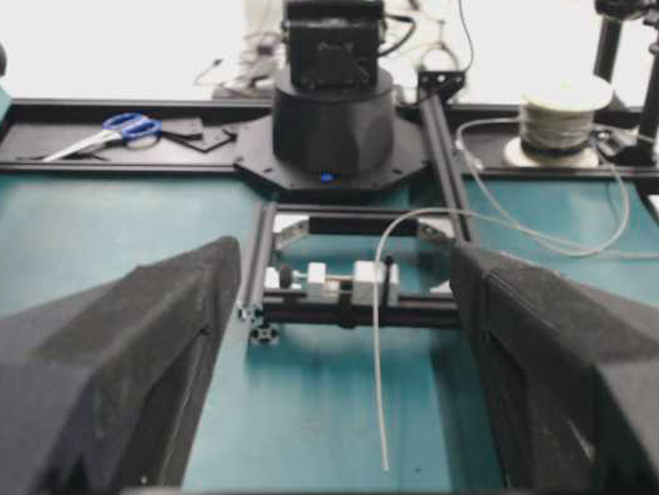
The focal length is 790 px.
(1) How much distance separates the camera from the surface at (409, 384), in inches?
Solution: About 22.0 inches.
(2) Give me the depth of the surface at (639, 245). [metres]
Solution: About 0.718 metres.
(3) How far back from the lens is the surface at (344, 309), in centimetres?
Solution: About 57.5 centimetres.
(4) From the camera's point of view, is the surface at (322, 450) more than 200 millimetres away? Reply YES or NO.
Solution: YES.
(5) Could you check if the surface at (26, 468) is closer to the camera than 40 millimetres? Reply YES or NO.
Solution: NO.
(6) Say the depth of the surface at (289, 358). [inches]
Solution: About 22.8 inches.
